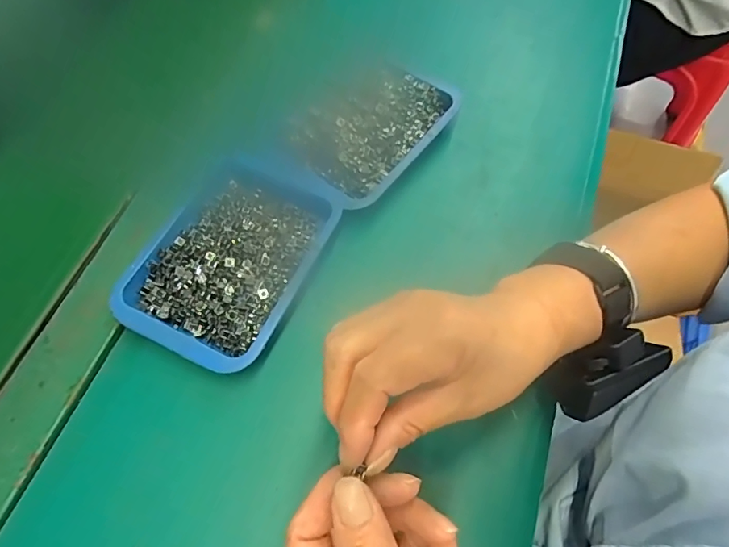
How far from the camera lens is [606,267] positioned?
0.27m

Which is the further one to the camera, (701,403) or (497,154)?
(497,154)

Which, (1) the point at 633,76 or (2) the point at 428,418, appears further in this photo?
(1) the point at 633,76

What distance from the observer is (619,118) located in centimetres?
151.4

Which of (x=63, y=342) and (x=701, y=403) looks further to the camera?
(x=63, y=342)

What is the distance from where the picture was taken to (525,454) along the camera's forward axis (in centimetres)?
32.1

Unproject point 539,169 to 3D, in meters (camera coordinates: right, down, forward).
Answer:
(0.153, -0.091, 0.410)

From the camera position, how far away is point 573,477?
362mm

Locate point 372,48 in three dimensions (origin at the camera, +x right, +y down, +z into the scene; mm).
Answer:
(12, -317, 659)

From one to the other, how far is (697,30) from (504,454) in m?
0.95

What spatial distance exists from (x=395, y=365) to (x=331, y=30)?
634 millimetres

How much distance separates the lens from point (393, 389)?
0.19m

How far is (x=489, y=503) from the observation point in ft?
1.04

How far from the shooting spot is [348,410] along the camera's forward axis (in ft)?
0.64

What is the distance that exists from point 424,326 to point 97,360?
24.5cm

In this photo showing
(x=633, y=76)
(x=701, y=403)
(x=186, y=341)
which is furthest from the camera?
(x=633, y=76)

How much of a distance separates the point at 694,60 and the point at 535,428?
99.0 cm

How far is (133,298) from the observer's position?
33.6 cm

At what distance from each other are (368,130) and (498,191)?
11.9 centimetres

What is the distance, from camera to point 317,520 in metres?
0.20

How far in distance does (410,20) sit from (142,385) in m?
0.53

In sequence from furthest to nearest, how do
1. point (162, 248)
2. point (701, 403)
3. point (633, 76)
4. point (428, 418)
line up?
1. point (633, 76)
2. point (162, 248)
3. point (701, 403)
4. point (428, 418)

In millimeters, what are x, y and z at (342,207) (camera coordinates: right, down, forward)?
(-17, -50, 357)
